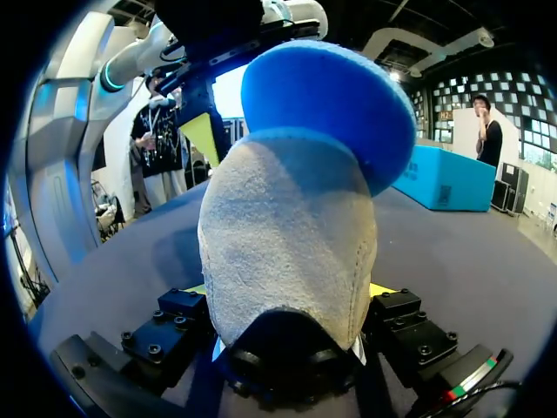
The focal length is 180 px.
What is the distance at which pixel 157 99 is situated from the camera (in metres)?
0.975

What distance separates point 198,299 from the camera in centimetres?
7.5

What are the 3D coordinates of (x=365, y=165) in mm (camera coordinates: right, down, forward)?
(32, -21, 72)

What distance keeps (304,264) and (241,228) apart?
0.95 inches

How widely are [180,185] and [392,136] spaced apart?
162.3 cm

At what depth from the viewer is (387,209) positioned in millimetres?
334

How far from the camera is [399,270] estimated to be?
0.165 m

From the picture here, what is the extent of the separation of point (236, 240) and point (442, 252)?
0.258m

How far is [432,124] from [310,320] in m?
7.573

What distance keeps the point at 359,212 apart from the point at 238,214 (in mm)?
43

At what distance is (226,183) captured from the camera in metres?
0.064

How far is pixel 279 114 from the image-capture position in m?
0.067

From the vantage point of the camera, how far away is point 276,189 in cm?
6.1

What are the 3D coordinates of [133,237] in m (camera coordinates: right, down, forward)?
(-0.265, 0.039, 0.223)

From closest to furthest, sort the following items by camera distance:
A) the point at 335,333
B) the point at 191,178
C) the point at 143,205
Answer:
1. the point at 335,333
2. the point at 143,205
3. the point at 191,178

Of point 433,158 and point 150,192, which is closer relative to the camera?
point 433,158

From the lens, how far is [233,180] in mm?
64

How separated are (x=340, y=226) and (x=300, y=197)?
1.7 centimetres

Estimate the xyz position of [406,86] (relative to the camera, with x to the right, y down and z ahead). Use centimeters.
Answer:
(445.5, -488.5, 467.3)

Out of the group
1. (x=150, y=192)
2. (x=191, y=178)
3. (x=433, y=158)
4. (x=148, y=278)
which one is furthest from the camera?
(x=191, y=178)

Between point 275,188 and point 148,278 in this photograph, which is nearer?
point 275,188

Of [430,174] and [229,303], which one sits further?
[430,174]

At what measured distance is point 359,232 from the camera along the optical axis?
2.50 inches
